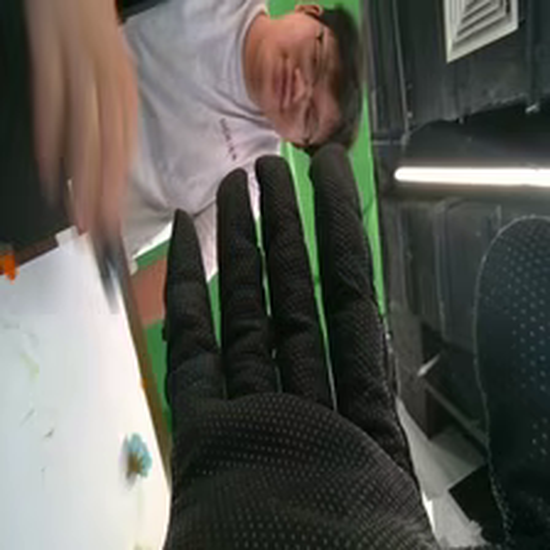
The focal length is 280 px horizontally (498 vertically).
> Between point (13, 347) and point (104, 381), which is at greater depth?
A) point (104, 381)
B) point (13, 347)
A)
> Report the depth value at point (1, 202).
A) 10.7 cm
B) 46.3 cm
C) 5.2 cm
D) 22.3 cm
D)
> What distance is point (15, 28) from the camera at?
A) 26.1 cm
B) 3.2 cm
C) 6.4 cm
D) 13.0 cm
A)
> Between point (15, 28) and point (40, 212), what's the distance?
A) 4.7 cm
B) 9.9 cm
B)
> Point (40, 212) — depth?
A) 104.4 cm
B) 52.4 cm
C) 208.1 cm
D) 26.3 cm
D)
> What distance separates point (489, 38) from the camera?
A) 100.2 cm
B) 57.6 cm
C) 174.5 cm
A)
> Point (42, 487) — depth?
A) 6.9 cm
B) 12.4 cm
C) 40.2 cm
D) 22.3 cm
D)
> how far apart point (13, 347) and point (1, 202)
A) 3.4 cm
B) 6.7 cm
B)
